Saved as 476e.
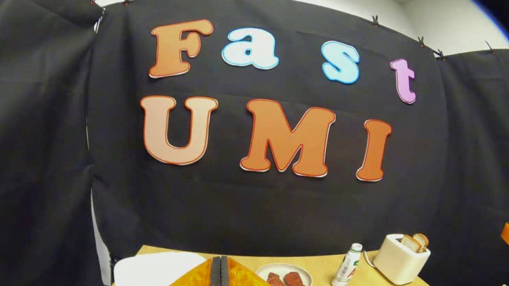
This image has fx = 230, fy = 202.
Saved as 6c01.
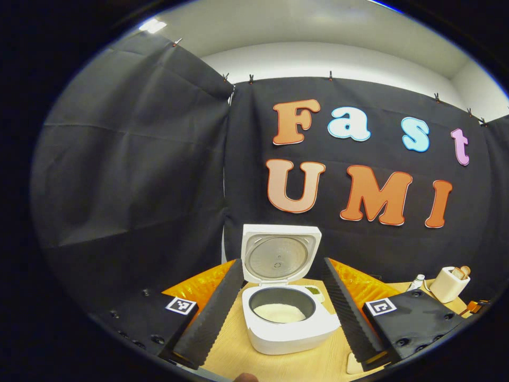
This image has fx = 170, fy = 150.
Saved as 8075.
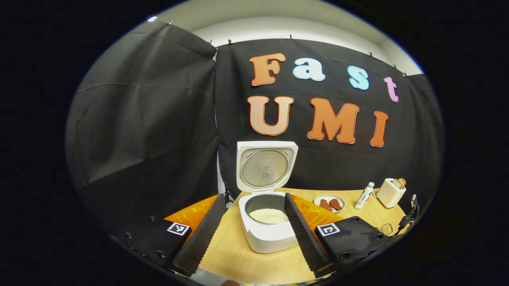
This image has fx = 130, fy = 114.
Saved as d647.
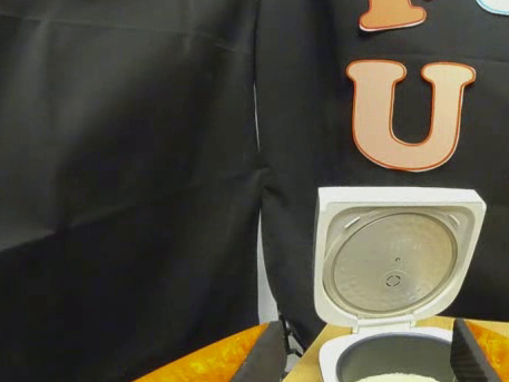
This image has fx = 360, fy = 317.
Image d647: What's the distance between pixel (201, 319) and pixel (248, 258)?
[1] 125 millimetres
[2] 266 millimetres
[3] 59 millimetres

2

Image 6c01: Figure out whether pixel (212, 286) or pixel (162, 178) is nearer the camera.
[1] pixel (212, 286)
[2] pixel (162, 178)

1

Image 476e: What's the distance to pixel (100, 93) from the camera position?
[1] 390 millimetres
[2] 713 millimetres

2

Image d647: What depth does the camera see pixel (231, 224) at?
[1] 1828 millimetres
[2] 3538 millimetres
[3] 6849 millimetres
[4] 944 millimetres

4

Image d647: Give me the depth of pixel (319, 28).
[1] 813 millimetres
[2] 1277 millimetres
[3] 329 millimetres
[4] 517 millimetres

1

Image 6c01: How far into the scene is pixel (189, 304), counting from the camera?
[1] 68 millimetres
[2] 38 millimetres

1

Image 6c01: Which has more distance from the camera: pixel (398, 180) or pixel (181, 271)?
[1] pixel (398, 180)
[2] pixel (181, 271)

2

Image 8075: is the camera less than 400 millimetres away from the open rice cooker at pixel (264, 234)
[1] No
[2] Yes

2

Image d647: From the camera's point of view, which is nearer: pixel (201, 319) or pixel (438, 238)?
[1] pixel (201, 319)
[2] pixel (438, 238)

2

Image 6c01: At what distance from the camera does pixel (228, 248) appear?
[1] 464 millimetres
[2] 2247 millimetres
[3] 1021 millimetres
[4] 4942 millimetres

3

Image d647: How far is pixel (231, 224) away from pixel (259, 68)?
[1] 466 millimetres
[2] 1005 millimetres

1

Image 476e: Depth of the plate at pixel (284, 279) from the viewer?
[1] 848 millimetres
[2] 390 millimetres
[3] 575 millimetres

3

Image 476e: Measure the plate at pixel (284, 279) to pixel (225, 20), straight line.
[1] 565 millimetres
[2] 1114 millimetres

2

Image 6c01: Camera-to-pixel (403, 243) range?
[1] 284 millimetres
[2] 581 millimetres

2

